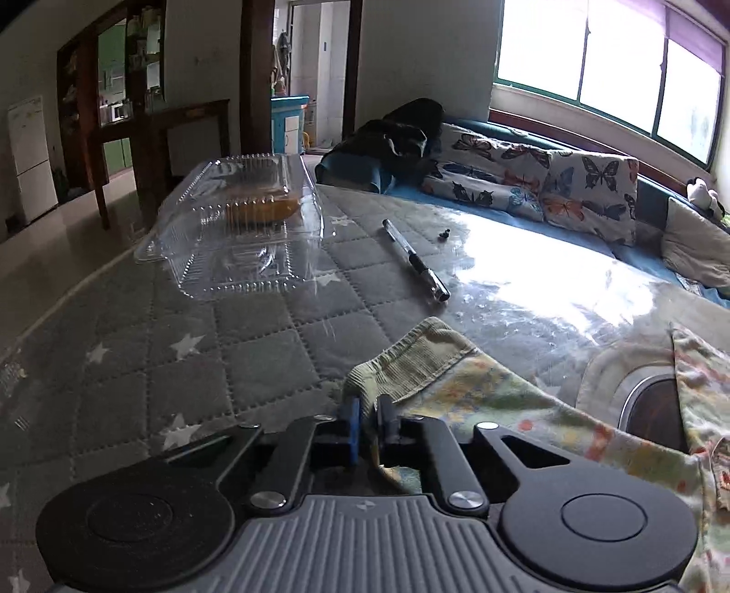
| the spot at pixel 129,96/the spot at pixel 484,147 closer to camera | The spot at pixel 484,147. |
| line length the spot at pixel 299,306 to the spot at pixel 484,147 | 162 cm. |
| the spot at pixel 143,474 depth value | 6 cm. |
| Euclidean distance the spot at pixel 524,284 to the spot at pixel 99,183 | 274 cm. |
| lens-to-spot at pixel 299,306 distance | 24 cm. |
